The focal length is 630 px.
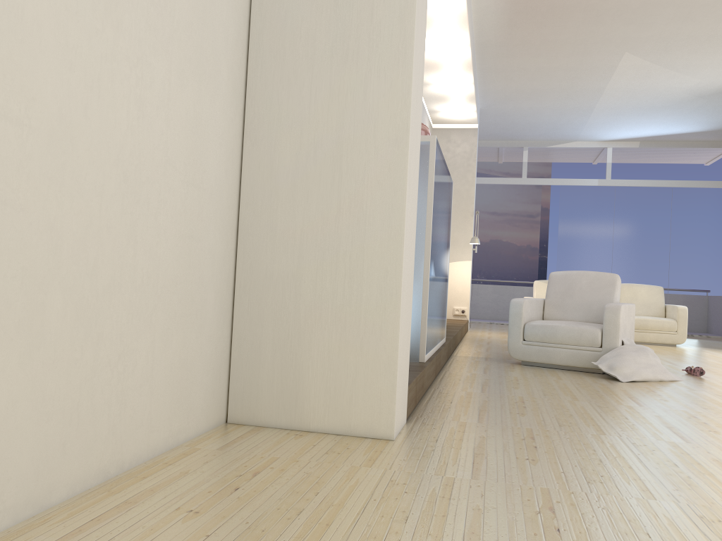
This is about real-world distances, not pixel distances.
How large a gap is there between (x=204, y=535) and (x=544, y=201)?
1928 cm

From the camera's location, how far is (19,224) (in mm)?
1455

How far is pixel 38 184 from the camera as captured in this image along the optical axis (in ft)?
4.96

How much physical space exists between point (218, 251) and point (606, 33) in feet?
20.2

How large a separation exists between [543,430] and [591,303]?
3.11 meters

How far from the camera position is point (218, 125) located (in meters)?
2.45

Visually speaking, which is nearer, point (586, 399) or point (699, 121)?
point (586, 399)

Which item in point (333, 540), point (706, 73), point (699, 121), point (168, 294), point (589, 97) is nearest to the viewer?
point (333, 540)

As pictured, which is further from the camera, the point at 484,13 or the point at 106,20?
the point at 484,13

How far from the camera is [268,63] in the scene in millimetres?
2664

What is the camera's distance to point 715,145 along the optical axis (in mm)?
11438

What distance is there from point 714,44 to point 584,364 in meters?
4.51

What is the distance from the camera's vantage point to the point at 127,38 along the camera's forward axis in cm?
184

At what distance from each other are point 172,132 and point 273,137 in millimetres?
604

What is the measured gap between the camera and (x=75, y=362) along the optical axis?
1.68 m

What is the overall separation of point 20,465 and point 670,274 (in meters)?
12.0

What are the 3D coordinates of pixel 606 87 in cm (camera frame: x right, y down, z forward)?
(345, -258, 881)

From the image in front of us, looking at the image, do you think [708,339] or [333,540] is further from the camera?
[708,339]

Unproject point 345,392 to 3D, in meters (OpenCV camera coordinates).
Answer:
(-0.06, 0.50, 2.54)

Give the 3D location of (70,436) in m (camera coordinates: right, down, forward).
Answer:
(-0.78, 0.44, 1.67)

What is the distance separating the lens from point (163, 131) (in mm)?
2056

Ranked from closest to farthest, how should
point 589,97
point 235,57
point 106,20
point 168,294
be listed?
1. point 106,20
2. point 168,294
3. point 235,57
4. point 589,97

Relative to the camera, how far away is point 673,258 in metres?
11.5
